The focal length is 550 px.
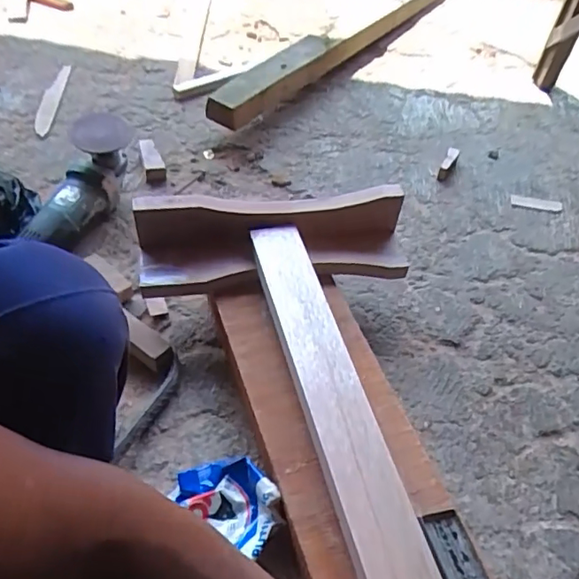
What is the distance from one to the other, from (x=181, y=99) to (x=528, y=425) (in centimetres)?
83.5

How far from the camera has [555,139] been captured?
1.048 meters

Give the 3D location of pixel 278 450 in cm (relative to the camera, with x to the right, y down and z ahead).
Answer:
(-1.1, 16.1, 54.9)

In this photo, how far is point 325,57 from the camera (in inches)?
43.43

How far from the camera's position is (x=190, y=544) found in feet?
0.904

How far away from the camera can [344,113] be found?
41.28 inches

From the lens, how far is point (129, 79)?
1.136 meters

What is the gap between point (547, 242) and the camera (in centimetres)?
86.4

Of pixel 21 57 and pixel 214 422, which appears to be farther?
pixel 21 57

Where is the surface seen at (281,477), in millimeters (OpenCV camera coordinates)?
(-8, 183, 531)

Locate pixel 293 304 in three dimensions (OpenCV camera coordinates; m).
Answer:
(0.004, 0.017, 0.602)

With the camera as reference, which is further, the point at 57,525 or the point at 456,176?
the point at 456,176

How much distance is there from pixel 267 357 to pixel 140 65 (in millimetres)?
795

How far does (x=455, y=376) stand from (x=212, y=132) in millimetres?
610

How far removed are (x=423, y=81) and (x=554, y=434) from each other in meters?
0.804

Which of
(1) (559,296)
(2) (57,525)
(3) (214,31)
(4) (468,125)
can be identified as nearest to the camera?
(2) (57,525)

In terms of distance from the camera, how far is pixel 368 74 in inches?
45.62

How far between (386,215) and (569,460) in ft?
1.163

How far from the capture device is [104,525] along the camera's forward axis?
252mm

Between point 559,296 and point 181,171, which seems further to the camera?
point 181,171

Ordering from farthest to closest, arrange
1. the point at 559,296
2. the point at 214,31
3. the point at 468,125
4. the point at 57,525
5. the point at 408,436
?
the point at 214,31
the point at 468,125
the point at 559,296
the point at 408,436
the point at 57,525

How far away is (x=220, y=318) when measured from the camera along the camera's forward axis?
0.653 metres

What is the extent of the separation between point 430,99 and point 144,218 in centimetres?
70.6
